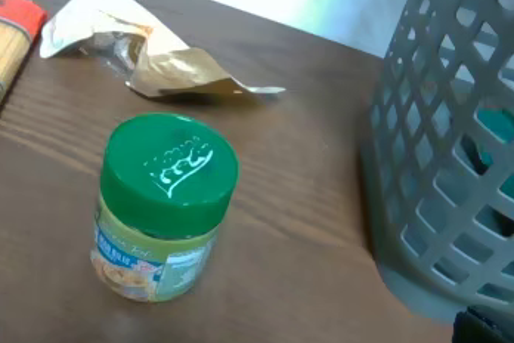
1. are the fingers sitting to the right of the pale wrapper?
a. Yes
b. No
a.
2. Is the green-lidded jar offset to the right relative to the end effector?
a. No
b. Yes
a.
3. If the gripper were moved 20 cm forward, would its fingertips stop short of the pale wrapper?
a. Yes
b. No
a.
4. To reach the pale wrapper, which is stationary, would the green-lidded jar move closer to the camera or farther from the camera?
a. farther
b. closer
a.
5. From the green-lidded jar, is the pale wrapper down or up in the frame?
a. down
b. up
b.
